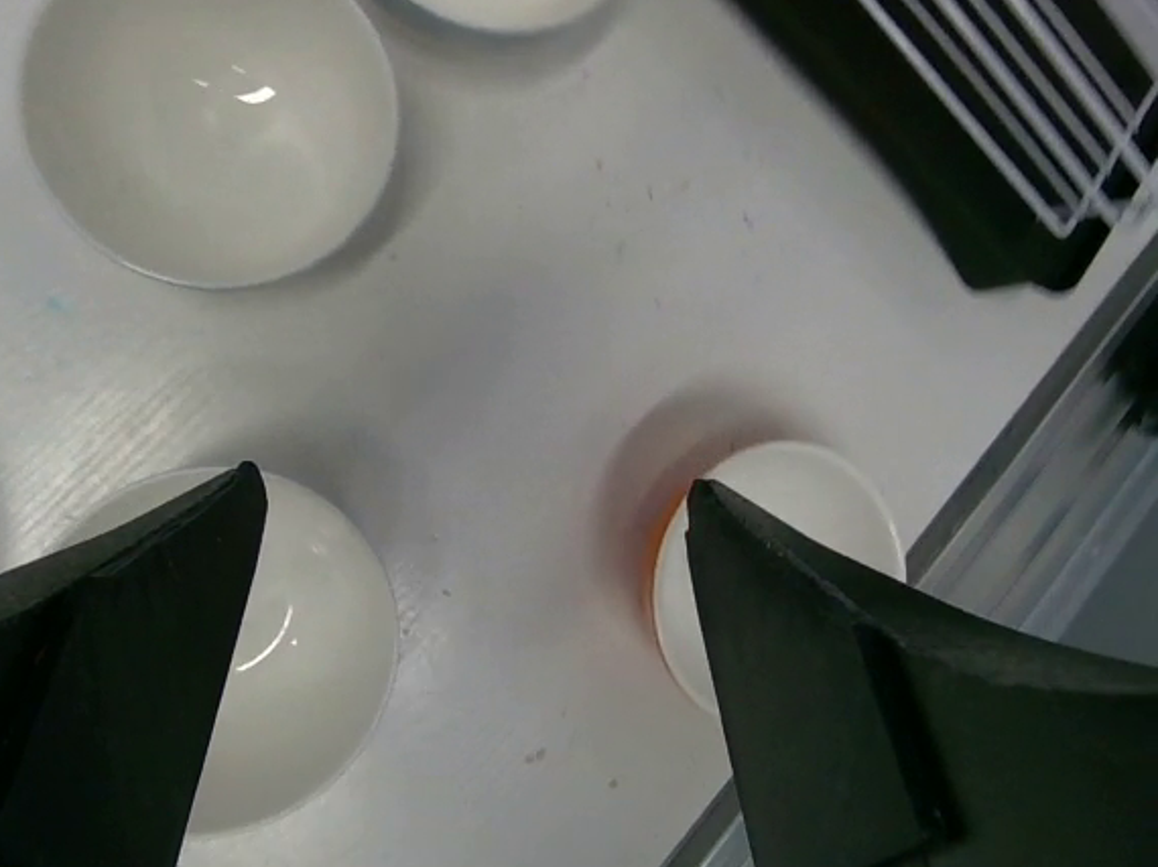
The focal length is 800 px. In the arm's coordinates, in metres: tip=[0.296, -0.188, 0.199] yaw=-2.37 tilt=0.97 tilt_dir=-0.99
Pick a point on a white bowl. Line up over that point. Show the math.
White bowl: at (212, 104)
Going straight down, the gripper lands at: (372, 469)
Gap right in the picture ≈ -0.063 m
Gap up in the picture ≈ 0.133 m
Picture right, in the arm's axes = (cos(yaw), sin(yaw)) = (cos(-2.37), sin(-2.37)) = (-0.717, -0.697)
Picture up, in the arm's axes = (-sin(yaw), cos(yaw)) = (0.697, -0.717)
Move = gap right × picture right + gap up × picture up = -0.063 × (-0.717, -0.697) + 0.133 × (0.697, -0.717) = (0.138, -0.051) m
Goal = tip + move = (0.296, -0.188) + (0.138, -0.051) = (0.434, -0.239) m
Length of the move = √(0.138² + (-0.051)²) = 0.147 m
Already lined up (within 0.02 m)? 0.147 ≥ 0.02, so no
